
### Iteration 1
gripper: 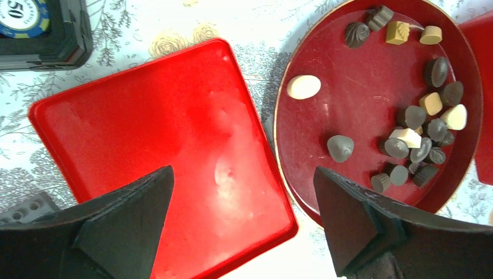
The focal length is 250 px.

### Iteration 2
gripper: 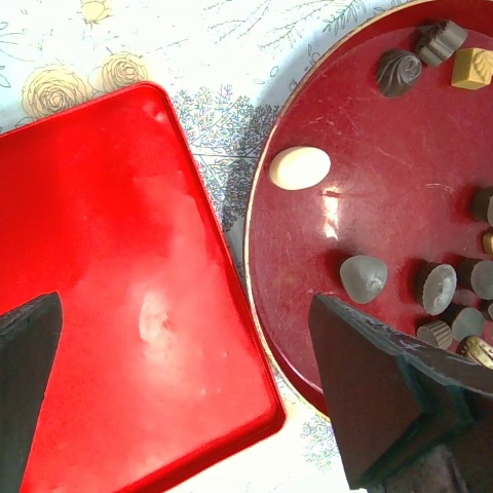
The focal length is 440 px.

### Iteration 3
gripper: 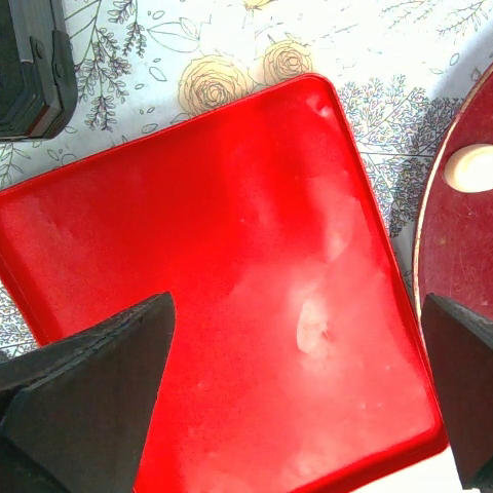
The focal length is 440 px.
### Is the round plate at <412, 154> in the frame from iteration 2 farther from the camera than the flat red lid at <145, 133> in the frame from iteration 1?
Yes.

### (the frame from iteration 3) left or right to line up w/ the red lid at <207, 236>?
Left.

